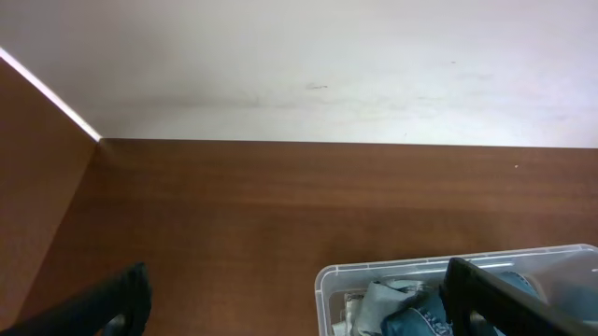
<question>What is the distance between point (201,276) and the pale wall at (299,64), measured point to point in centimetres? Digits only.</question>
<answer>41.4</answer>
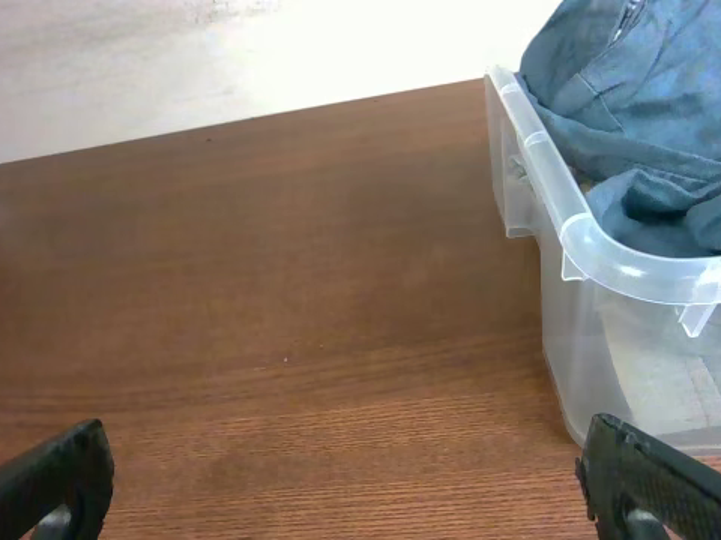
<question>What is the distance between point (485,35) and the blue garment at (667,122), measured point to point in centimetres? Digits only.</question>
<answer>38.3</answer>
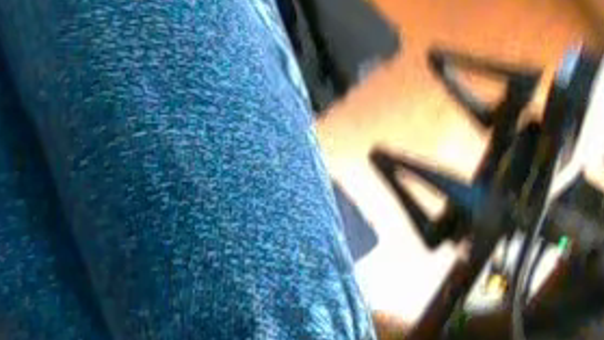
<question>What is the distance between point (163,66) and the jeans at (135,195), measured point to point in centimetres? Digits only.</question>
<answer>1.7</answer>
